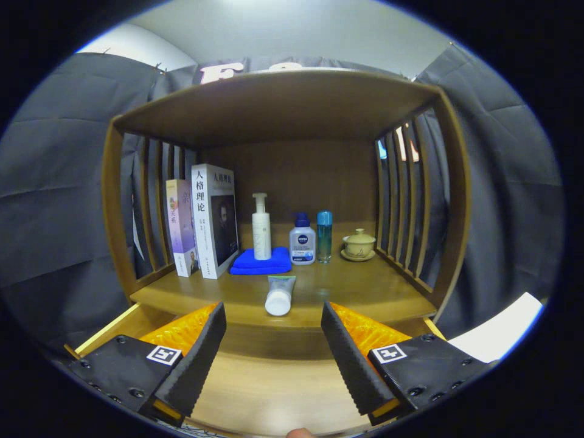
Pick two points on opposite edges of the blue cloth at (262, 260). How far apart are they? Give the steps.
Actual size ~ 12.3 cm
Edges: (234, 263), (289, 259)
Size in pixels = sqrt((289 - 234)**2 + (263 - 259)**2) = 55 px
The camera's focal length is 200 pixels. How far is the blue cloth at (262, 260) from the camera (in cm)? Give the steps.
Depth = focal length * actual size / size in pixels = 200 * 12.3 / 55 = 44.7 cm
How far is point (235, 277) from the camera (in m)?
0.401
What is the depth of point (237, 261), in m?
0.428
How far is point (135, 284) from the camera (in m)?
0.301
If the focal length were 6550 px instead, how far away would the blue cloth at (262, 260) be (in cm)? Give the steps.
Depth = focal length * actual size / size in pixels = 6550 * 12.3 / 55 = 1464.8 cm
